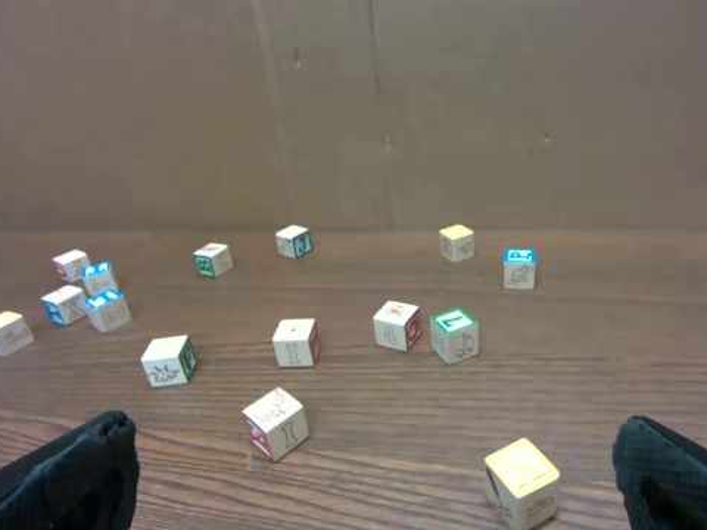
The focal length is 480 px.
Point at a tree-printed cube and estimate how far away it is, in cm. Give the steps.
Position in the image: (455, 331)
Edges: (453, 310), (457, 361)
Span in the image = √((457 - 453)² + (361 - 310)²) = 51 px
Real span ≈ 4.2 cm
Depth = focal length × real span / span in the image = 480 × 4.2 / 51 = 39.5 cm
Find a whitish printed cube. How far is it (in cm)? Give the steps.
Position in the image: (276, 418)
Edges: (252, 440), (303, 406)
Span in the image = √((303 - 252)² + (440 - 406)²) = 61 px
Real span ≈ 4.2 cm
Depth = focal length × real span / span in the image = 480 × 4.2 / 61 = 33.0 cm
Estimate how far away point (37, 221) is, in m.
0.857
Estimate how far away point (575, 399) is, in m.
0.345
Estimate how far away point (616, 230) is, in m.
0.588
